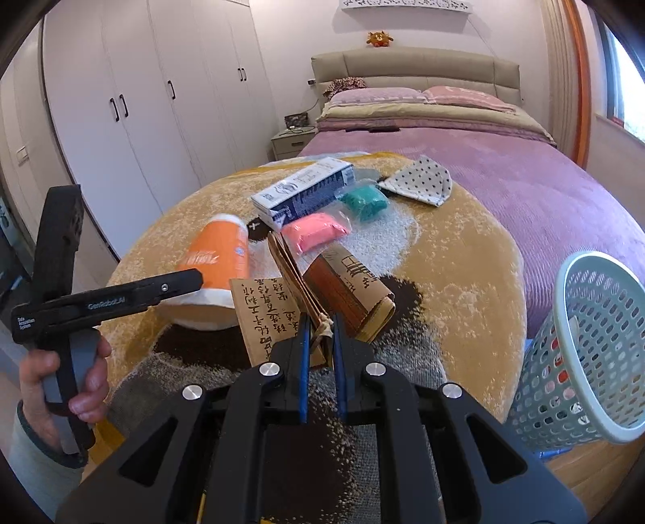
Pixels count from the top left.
true distance the surface at <481, 129> to the surface at <200, 315>: 1.79 m.
the surface at <453, 364> depth value: 0.15 m.
camera distance difference the surface at <298, 57> vs the surface at <358, 128>: 0.35 m.
the surface at <200, 315> depth (from camera): 0.18 m.
the surface at <321, 73> or the surface at <495, 396> farther away: The surface at <321, 73>.
the surface at <481, 129> depth from viewpoint: 1.22 m.
